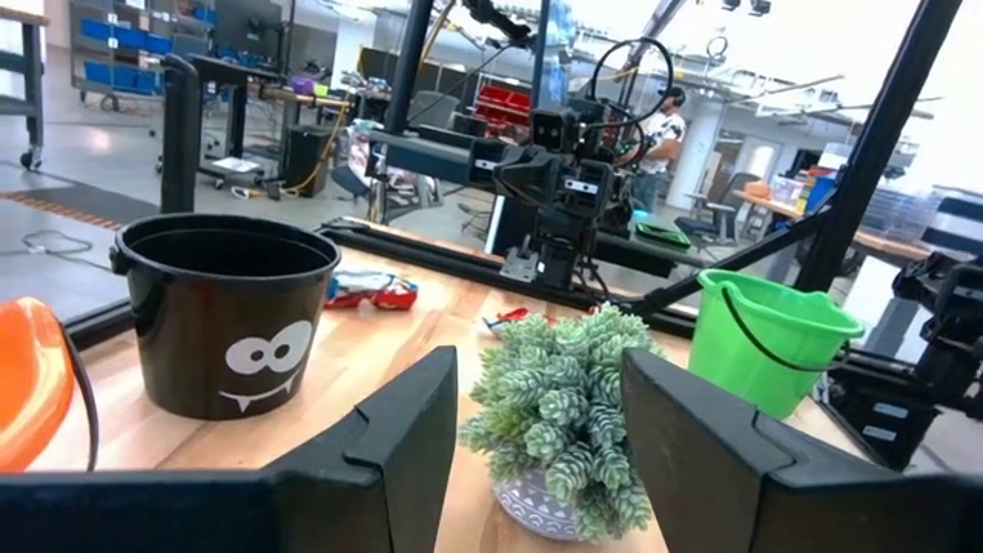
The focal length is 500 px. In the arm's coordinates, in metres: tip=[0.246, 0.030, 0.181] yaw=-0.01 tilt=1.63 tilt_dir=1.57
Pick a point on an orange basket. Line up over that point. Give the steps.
Orange basket: pixel (36, 355)
Going straight down, the gripper lands: below the picture
Offset right in the picture: about -0.156 m
Offset up in the picture: about 0.051 m
Picture right, in the arm's axes = (cos(yaw), sin(yaw)) = (cos(-0.01), sin(-0.01)) = (1.000, -0.010)
Picture up, in the arm's axes = (-sin(yaw), cos(yaw)) = (0.010, 1.000)
Move = offset right * picture right + offset up * picture up = -0.156 * (1.000, -0.010) + 0.051 * (0.010, 1.000) = (-0.155, 0.053) m
Goal = tip + move = (0.246, 0.030) + (-0.155, 0.053) = (0.091, 0.083) m
Length of the move = sqrt((-0.155)^2 + 0.053^2) = 0.164 m
Lined up already (within 0.02 m)? 0.164 >= 0.02, so no
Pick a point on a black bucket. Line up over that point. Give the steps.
Black bucket: pixel (248, 344)
Going straight down, the gripper lands: below the picture
Offset right in the picture: about -0.152 m
Offset up in the picture: about 0.205 m
Picture right, in the arm's axes = (cos(yaw), sin(yaw)) = (cos(-0.01), sin(-0.01)) = (1.000, -0.010)
Picture up, in the arm's axes = (-sin(yaw), cos(yaw)) = (0.010, 1.000)
Move = offset right * picture right + offset up * picture up = -0.152 * (1.000, -0.010) + 0.205 * (0.010, 1.000) = (-0.150, 0.207) m
Goal = tip + move = (0.246, 0.030) + (-0.150, 0.207) = (0.096, 0.237) m
Length of the move = sqrt((-0.150)^2 + 0.207^2) = 0.256 m
Lined up already (within 0.02 m)? 0.256 >= 0.02, so no
